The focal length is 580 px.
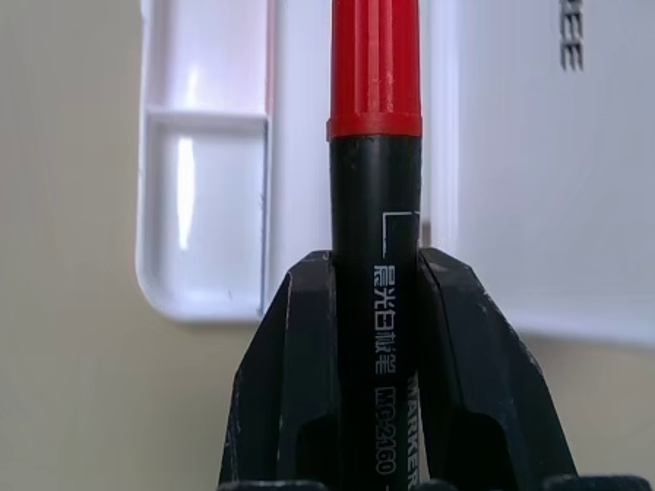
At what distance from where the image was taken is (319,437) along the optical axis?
3.06 inches

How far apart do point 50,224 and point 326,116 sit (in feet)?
0.316

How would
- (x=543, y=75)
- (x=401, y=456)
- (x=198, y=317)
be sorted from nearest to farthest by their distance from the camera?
(x=401, y=456)
(x=543, y=75)
(x=198, y=317)

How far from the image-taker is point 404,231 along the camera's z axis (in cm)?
11.3

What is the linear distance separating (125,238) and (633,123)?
15.0 cm

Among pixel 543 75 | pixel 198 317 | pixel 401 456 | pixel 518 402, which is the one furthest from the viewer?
pixel 198 317

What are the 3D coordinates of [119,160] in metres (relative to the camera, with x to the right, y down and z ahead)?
(-0.068, -0.028, 0.187)

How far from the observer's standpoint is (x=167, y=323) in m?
0.187

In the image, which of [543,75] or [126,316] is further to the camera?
[126,316]

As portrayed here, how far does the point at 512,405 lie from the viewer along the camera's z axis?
79 millimetres

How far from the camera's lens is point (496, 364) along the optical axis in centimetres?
8.6

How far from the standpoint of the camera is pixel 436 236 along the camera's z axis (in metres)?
0.187

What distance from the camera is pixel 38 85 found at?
0.184 meters

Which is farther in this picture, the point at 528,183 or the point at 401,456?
the point at 528,183

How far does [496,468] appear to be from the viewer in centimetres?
7.6

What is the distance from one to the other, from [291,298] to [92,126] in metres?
0.121

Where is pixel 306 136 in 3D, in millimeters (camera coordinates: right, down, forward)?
(-7, -37, 193)

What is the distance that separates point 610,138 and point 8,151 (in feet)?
0.576

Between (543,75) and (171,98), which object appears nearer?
(543,75)

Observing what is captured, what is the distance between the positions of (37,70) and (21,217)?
0.156 ft

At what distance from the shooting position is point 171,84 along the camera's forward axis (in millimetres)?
188

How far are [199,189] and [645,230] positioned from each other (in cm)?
12.9

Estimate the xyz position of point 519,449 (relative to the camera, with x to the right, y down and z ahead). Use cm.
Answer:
(2.5, 2.6, 7.3)
